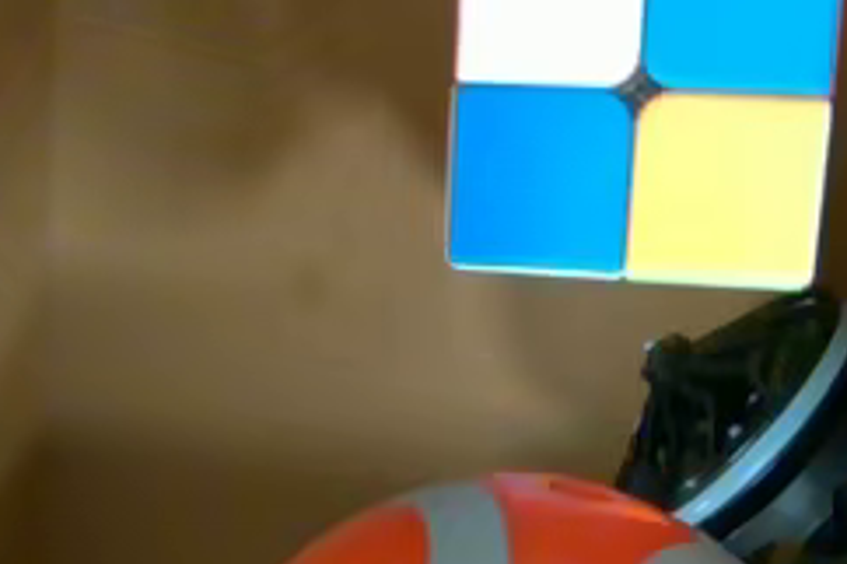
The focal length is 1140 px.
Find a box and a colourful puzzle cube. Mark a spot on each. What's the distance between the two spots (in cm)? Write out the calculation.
Box: pixel (22, 324), depth ≈ 22.0 cm
Colourful puzzle cube: pixel (652, 1), depth ≈ 14.8 cm
Gap across the image ≈ 11.7 cm
Depth gap = 22.0 - 14.8 = 7.2 cm
Straight-line distance = √(gap across the image² + depth gap²) = √(11.7² + 7.2²) = 13.7 cm
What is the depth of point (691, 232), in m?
0.154
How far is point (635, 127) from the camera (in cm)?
15.2
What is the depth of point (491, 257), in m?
0.158
